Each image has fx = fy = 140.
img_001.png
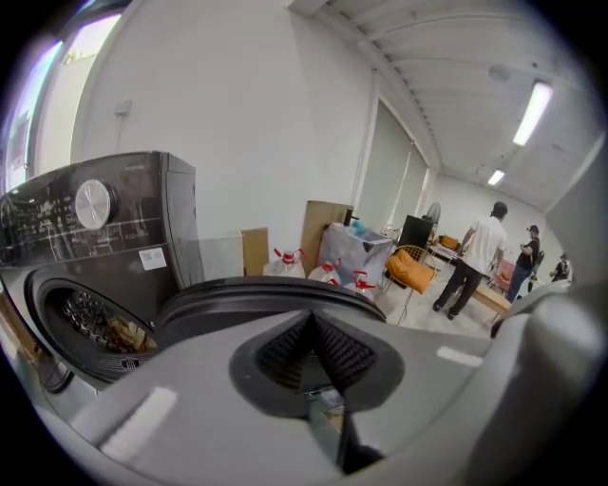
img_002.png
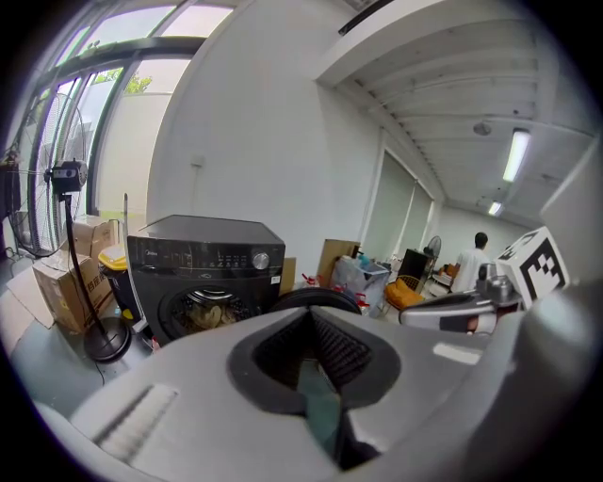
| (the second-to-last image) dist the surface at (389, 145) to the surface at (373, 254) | 1.81m |
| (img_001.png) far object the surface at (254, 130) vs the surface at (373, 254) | the surface at (373, 254) |
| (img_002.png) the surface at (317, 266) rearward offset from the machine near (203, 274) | 1.22m |
